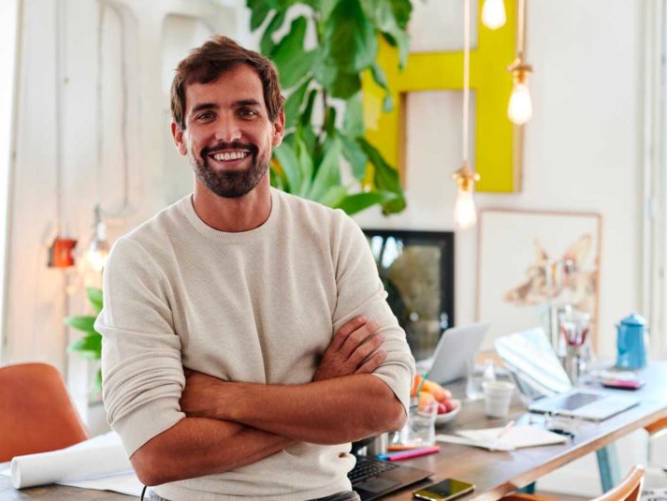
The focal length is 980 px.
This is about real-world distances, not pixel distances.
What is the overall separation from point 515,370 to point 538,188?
68.4 inches

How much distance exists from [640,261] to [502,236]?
2.19 feet

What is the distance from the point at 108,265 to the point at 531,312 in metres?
3.32

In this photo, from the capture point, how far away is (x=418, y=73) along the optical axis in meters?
5.05

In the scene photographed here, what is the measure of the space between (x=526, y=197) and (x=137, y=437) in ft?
11.4

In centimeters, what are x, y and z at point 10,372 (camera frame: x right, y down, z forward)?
(-98, 37, 297)

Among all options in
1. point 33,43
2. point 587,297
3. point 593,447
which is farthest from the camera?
point 587,297

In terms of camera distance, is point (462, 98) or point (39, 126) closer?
point (39, 126)

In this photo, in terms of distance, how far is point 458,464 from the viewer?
263 centimetres

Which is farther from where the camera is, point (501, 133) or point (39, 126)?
point (501, 133)

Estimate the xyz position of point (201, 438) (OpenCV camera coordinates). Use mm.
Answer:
(-240, 342, 1784)

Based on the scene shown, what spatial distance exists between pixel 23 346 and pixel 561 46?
2.87m

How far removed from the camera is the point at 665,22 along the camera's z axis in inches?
182

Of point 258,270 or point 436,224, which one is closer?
point 258,270

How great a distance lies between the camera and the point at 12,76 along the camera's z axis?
152 inches

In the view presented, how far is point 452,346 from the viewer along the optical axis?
342 cm

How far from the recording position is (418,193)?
5172 mm

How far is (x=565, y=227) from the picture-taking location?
483 centimetres

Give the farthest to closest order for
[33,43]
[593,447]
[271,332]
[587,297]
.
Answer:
1. [587,297]
2. [33,43]
3. [593,447]
4. [271,332]

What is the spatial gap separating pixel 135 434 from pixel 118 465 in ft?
2.42

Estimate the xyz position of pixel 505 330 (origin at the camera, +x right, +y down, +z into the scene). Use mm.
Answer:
(862, 398, 4940)

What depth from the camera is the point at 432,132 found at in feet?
16.8

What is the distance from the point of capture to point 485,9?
10.3 ft
